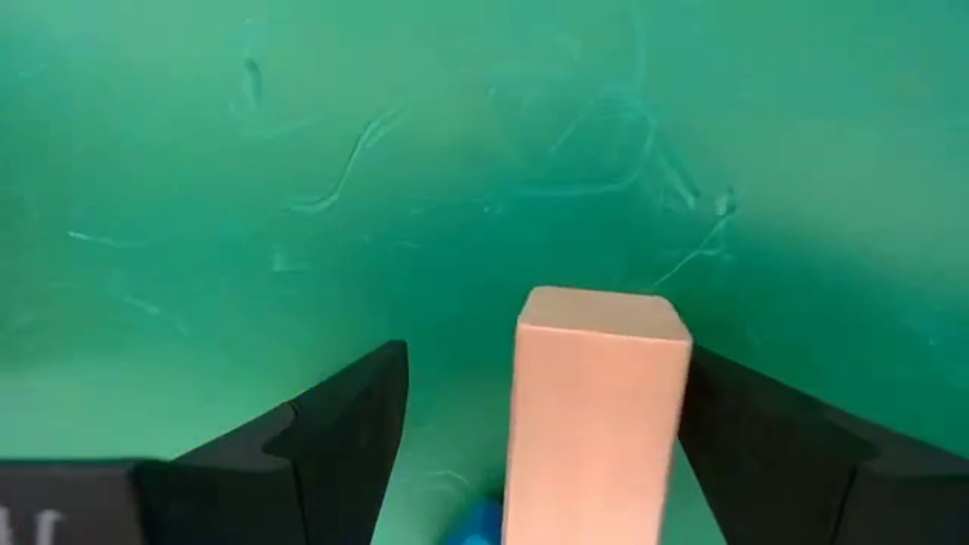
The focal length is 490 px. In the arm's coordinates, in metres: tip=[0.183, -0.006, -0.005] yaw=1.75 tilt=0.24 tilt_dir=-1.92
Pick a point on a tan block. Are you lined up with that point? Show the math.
Tan block: at (603, 342)
Going straight down, the gripper lands at: (532, 356)
Error right in the picture ≈ 0.015 m
Error up in the picture ≈ 0.014 m
Picture right, in the arm's axes = (cos(yaw), sin(yaw)) = (cos(1.75), sin(1.75)) = (-0.178, 0.984)
Picture up, in the arm's axes = (-sin(yaw), cos(yaw)) = (-0.984, -0.178)
Move = error right * picture right + error up * picture up = 0.015 * (-0.178, 0.984) + 0.014 * (-0.984, -0.178) = (-0.016, 0.012) m
New position = tip + move = (0.183, -0.006) + (-0.016, 0.012) = (0.167, 0.006) m
Length of the move = sqrt((-0.016)^2 + 0.012^2) = 0.02000 m
Lined up (within 0.02 m)? 0.02000 >= 0.02, so no
